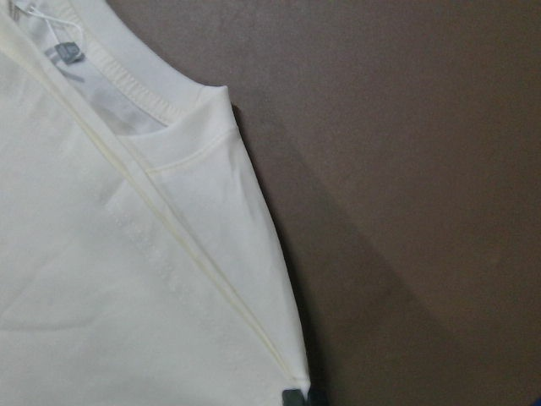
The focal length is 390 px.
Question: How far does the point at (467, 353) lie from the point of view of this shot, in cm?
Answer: 18.0 cm

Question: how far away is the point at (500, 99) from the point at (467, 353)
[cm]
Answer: 12.0 cm

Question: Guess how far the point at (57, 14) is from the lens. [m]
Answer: 0.229 m

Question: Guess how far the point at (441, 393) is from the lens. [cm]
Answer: 18.0 cm

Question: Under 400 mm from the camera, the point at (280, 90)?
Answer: Yes

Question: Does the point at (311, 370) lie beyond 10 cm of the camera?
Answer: Yes

